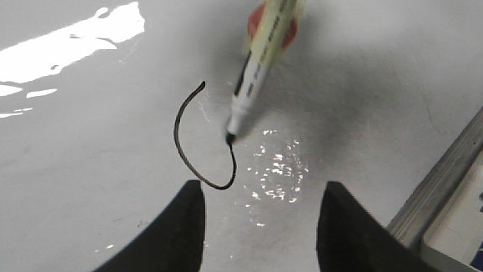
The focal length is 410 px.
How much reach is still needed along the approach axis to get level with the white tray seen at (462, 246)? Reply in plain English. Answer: The white tray seen at (462, 246) is 27.0 centimeters ahead.
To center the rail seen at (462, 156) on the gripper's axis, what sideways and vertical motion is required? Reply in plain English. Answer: The in-plane displacement from the gripper axis to the rail seen at (462, 156) amounts to 16.9 centimeters to the right and 9.8 centimeters down.
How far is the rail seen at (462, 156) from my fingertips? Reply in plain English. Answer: Around 28.2 centimeters to the rail seen at (462, 156).
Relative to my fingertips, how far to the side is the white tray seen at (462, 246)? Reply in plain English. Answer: About 22.5 centimeters to the right, I think.
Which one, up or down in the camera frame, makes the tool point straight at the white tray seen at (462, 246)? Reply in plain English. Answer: Move down in the image.
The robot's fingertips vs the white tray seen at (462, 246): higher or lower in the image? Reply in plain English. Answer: In the image, the robot's fingertips appear higher than the white tray seen at (462, 246).
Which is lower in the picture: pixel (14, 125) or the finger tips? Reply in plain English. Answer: The finger tips are lower in the picture.
